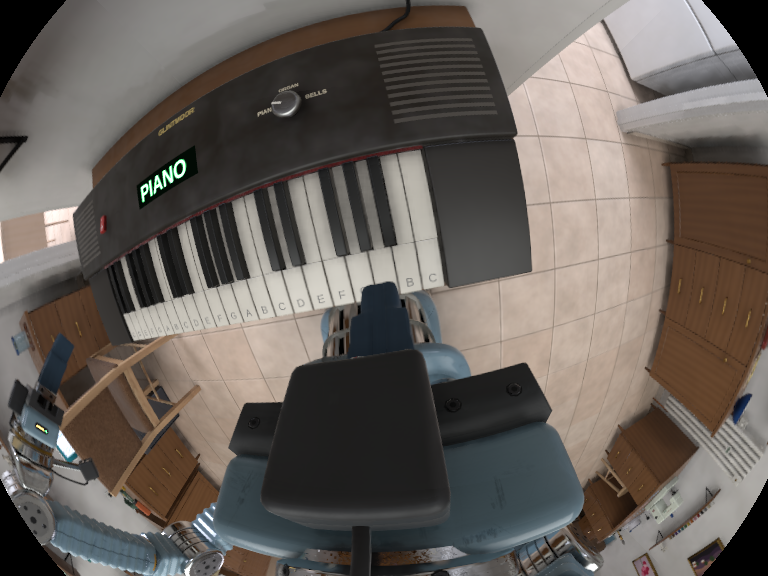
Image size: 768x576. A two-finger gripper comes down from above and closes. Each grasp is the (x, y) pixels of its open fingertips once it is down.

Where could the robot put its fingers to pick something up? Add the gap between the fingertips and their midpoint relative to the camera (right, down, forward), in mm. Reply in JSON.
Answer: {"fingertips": [[272, 127], [311, 91]], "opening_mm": 49, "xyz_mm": [-86, -165, 188]}

